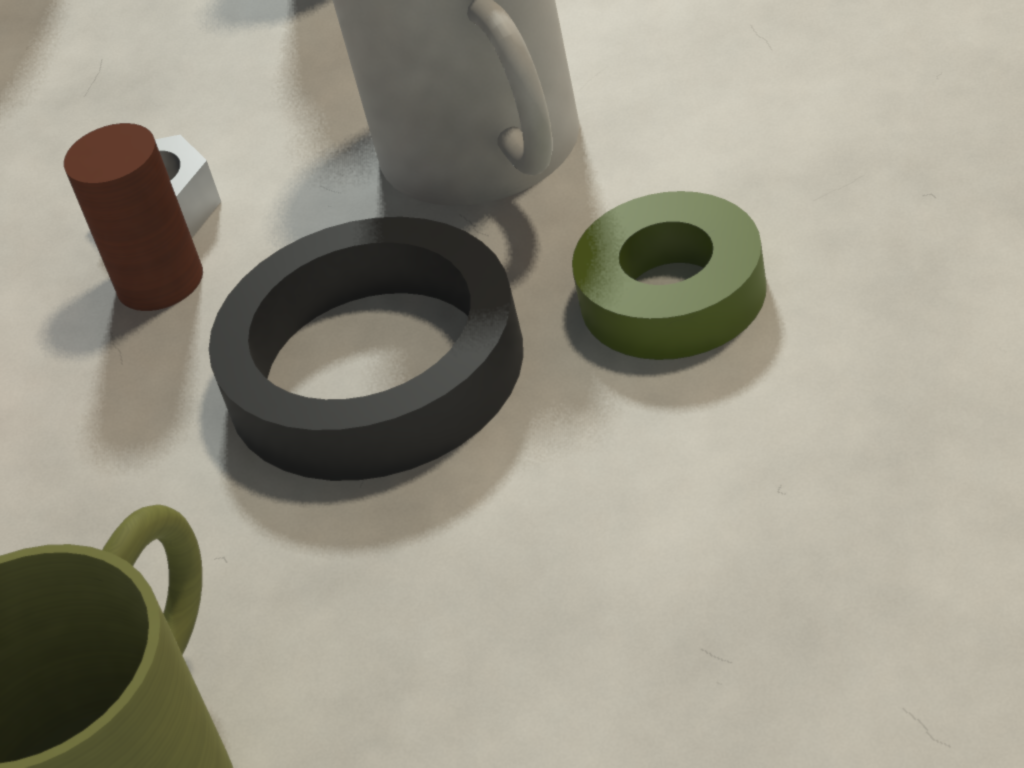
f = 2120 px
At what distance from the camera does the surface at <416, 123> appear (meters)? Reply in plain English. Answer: Approximately 0.755 meters.
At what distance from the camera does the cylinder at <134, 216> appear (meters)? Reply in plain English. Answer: Approximately 0.738 meters.
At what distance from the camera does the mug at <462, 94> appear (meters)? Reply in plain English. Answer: Approximately 0.743 meters.
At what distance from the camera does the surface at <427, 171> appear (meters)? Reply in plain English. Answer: Approximately 0.771 meters.
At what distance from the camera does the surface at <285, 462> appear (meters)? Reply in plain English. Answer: Approximately 0.692 meters.
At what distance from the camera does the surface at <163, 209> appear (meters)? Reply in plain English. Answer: Approximately 0.745 meters.
